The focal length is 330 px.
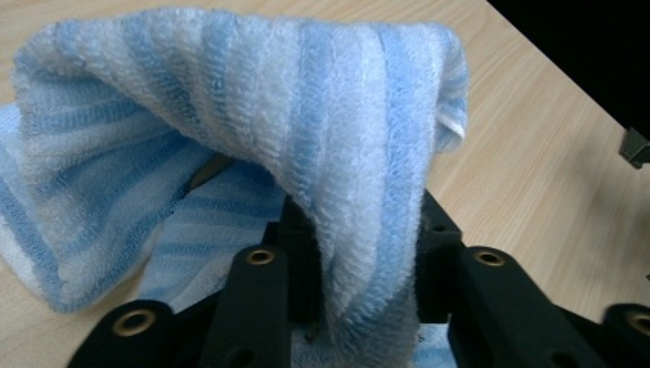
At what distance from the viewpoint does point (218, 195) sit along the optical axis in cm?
13.1

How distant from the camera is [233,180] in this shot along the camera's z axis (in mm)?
137

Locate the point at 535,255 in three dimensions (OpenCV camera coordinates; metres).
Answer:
(0.131, 0.044, 0.206)

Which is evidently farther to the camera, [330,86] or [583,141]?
[583,141]

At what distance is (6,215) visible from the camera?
0.124 metres

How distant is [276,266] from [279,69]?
4.0cm

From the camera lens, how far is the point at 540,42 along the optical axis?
37.4cm

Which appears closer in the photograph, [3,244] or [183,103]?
[183,103]

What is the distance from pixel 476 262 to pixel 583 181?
0.816 feet

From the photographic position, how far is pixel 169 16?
6.8 centimetres

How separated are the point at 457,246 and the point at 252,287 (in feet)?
0.154

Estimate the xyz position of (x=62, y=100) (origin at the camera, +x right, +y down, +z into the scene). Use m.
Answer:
(-0.063, -0.020, 0.079)

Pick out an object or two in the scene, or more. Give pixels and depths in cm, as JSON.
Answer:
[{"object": "cloth", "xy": [322, 154], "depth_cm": 7.0}]

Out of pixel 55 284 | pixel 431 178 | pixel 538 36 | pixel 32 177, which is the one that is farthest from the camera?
pixel 538 36

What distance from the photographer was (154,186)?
11.5cm

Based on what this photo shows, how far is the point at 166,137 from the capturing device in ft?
0.368

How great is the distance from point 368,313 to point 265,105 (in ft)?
0.163

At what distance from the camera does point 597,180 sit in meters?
0.260
